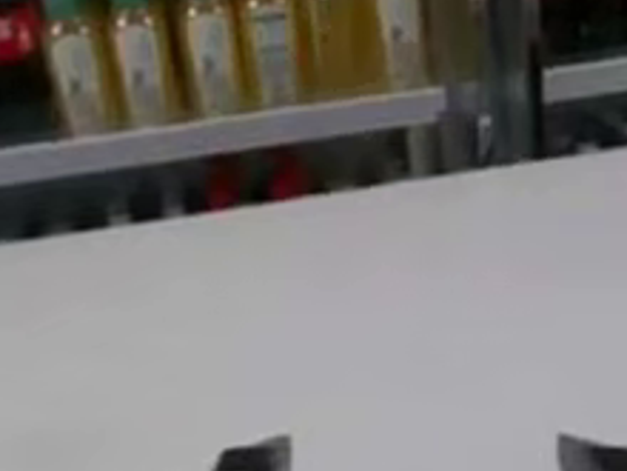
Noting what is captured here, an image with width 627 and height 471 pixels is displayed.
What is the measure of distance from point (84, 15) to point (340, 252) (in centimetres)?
65.6

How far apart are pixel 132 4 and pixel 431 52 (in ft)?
1.113

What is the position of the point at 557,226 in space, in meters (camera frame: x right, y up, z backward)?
(0.129, 0.005, -0.484)

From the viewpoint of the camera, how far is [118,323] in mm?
440

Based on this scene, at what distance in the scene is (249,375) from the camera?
1.250ft

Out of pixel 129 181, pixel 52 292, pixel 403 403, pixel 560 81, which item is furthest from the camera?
pixel 129 181

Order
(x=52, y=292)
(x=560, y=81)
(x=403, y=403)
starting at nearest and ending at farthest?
(x=403, y=403), (x=52, y=292), (x=560, y=81)

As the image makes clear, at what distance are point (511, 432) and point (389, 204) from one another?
0.232 m

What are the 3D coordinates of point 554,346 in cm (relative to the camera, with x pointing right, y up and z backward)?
(9.8, -4.5, -37.5)

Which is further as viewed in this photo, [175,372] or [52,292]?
[52,292]

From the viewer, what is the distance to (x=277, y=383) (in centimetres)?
37.4

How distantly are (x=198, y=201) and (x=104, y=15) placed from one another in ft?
0.973

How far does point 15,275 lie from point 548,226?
0.281m

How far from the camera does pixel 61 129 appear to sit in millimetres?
1064

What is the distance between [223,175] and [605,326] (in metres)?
0.870

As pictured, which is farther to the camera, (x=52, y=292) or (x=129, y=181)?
(x=129, y=181)

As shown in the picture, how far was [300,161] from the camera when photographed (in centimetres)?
126.3

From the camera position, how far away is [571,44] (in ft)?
3.659

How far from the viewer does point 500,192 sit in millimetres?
535

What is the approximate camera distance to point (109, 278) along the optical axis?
49.1 centimetres

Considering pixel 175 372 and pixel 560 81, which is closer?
pixel 175 372

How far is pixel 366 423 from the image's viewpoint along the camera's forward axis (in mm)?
341

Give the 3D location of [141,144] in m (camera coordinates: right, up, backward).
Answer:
(-0.188, 0.101, -1.049)
